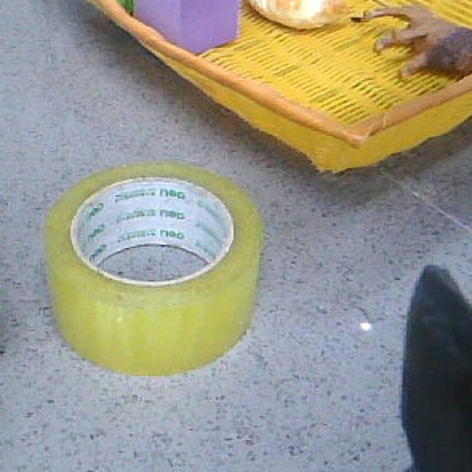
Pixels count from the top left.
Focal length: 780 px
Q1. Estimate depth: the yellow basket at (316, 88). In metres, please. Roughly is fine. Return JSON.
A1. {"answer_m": 0.58}

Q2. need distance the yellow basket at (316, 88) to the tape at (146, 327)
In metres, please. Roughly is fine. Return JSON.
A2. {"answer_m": 0.27}

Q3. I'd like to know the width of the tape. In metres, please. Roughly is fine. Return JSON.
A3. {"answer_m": 0.10}

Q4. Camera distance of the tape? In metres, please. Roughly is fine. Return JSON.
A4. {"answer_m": 0.36}

